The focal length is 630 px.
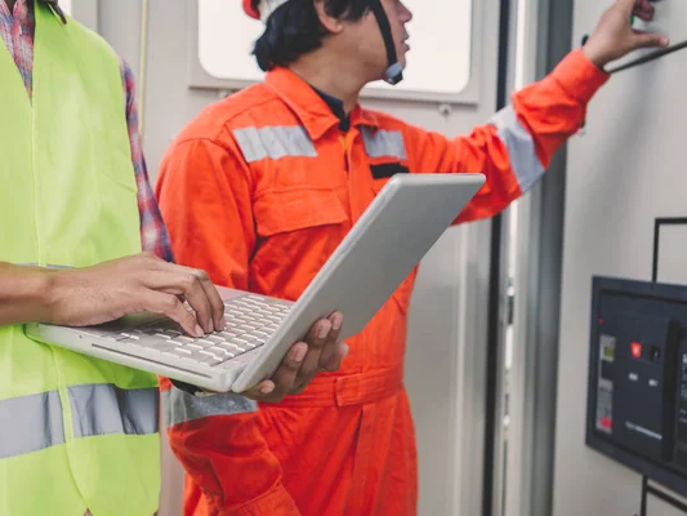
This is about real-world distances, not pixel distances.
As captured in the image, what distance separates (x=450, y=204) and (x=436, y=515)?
4.27 ft

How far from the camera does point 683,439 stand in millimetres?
1204

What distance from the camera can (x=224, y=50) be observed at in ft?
5.46

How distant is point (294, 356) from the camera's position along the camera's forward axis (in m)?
0.87

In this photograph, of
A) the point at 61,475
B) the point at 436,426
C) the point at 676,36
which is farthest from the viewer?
the point at 436,426

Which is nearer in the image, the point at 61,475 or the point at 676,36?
the point at 61,475

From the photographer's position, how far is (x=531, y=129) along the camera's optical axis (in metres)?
1.55

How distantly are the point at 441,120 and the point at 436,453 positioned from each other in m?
0.98

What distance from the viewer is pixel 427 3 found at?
71.8 inches

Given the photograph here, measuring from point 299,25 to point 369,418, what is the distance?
2.94ft

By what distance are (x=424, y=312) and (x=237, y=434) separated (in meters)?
0.83

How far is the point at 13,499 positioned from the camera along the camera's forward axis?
0.64 metres

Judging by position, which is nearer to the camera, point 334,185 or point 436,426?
point 334,185

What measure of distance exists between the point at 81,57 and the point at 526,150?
108cm

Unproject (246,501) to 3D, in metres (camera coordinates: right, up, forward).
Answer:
(-0.18, -0.46, 1.19)

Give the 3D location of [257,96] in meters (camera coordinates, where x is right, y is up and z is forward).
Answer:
(-0.20, 0.37, 1.42)

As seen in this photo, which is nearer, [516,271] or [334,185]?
[334,185]

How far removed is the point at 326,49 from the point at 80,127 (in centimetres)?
80

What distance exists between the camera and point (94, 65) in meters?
0.87

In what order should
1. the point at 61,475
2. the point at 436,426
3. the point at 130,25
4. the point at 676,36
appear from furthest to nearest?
the point at 436,426, the point at 130,25, the point at 676,36, the point at 61,475

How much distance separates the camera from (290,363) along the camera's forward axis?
0.89 meters

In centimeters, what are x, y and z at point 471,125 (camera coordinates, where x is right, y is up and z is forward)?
(37, 39, 186)

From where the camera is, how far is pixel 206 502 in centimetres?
128
